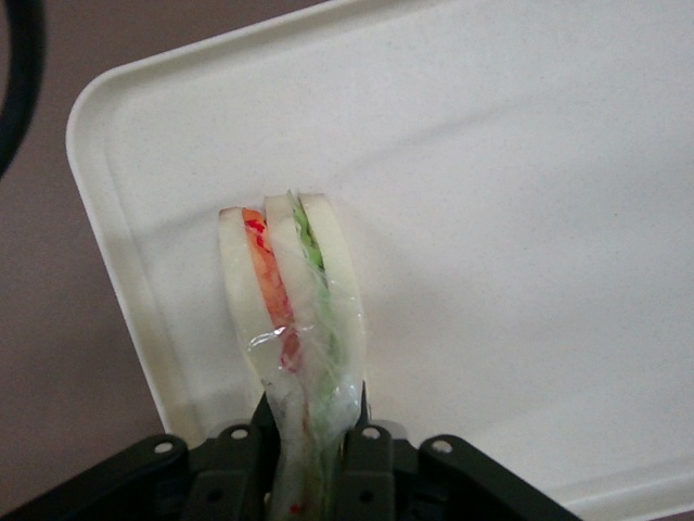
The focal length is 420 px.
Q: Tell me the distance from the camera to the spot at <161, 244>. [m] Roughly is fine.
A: 0.20
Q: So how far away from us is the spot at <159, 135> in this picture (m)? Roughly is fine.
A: 0.19
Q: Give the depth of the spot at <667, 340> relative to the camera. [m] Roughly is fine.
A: 0.20
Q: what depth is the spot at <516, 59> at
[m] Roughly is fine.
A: 0.19
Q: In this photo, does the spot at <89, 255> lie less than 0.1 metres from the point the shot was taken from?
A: no
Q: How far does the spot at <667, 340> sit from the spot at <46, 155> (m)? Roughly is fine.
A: 0.31
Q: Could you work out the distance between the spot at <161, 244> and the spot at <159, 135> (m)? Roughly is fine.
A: 0.05
